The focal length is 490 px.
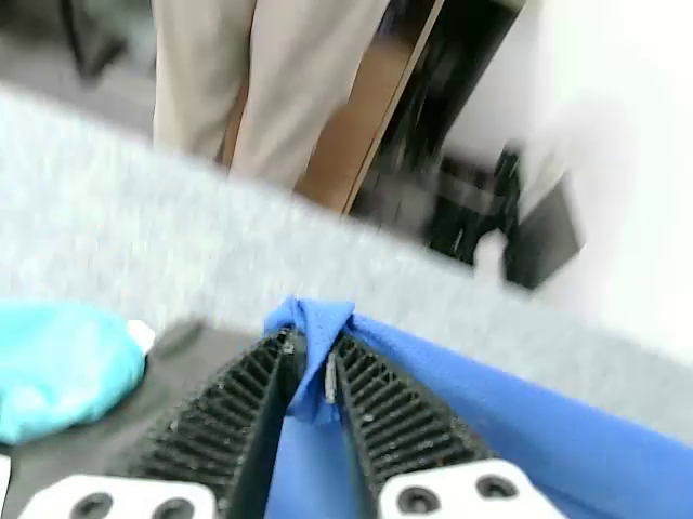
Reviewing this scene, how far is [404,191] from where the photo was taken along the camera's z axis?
5.828 ft

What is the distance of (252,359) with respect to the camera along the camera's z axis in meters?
0.108

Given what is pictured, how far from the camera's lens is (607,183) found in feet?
3.400

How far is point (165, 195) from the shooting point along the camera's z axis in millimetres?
599

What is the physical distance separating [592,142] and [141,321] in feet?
3.425

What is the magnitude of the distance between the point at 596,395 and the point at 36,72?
6.048ft

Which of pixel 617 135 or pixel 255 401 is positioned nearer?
pixel 255 401

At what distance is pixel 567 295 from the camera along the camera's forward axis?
1110 mm

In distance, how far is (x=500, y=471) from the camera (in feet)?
0.247

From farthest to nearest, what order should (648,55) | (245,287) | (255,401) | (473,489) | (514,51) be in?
1. (514,51)
2. (648,55)
3. (245,287)
4. (255,401)
5. (473,489)

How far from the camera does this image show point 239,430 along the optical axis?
0.090 m

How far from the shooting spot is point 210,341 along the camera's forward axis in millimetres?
471

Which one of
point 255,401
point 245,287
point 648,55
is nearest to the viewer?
point 255,401

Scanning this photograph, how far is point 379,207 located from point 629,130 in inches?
32.91

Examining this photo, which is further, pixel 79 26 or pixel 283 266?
pixel 79 26

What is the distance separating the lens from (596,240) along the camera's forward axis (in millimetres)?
1046

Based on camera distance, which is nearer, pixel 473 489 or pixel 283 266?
pixel 473 489

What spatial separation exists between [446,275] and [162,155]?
0.395 m

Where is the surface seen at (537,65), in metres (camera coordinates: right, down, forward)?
(0.580, -0.538, 1.416)

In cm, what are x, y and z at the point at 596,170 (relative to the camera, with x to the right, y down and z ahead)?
(57.3, -18.2, 108.6)

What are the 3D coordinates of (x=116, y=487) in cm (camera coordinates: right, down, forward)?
(-3.2, 3.4, 7.2)

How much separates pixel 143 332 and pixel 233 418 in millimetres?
414

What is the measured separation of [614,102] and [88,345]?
3.630ft
